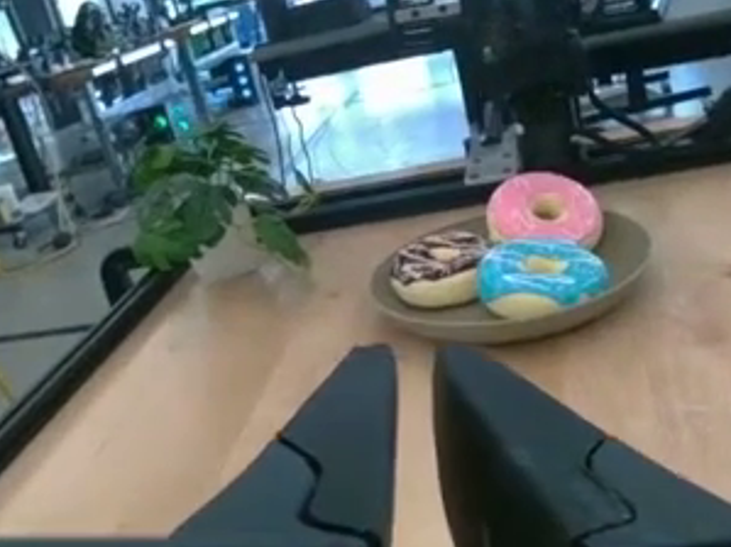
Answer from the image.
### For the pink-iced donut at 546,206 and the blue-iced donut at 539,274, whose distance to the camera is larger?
the pink-iced donut

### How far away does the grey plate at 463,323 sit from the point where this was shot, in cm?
roughly 49 centimeters

